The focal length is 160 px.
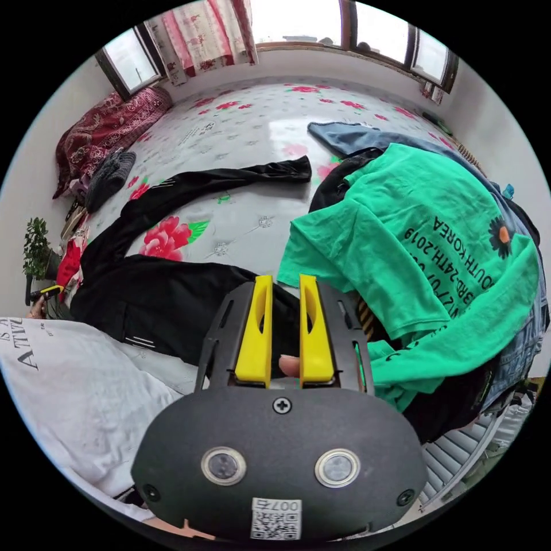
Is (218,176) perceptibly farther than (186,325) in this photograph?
Yes

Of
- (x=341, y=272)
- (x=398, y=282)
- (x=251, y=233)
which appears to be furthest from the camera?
(x=251, y=233)

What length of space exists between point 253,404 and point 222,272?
337 millimetres

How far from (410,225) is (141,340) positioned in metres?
0.691

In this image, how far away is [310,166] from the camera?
401mm

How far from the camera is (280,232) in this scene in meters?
0.384

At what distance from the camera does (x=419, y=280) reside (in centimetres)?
20.1

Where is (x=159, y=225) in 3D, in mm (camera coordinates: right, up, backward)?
(-394, 185, -439)

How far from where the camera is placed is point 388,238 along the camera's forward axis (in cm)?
23.1

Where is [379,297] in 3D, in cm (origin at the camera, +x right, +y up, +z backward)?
(18.2, -2.9, -24.9)

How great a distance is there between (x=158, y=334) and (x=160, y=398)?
17.3 cm

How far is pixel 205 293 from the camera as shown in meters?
0.354

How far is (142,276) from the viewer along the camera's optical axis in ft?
1.213

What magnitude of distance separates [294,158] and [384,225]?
1.316 ft

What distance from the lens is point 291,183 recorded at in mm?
420

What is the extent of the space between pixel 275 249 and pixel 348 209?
0.185 m

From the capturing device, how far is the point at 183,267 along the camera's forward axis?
0.365 m

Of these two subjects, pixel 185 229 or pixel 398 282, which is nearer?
pixel 398 282

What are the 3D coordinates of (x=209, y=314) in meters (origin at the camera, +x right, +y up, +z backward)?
(-0.151, -0.077, -0.343)

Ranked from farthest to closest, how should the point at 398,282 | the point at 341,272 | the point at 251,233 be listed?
the point at 251,233, the point at 341,272, the point at 398,282

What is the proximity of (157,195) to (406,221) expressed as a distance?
2.355ft

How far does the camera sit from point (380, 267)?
0.248 metres

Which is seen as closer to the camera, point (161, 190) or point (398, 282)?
point (398, 282)
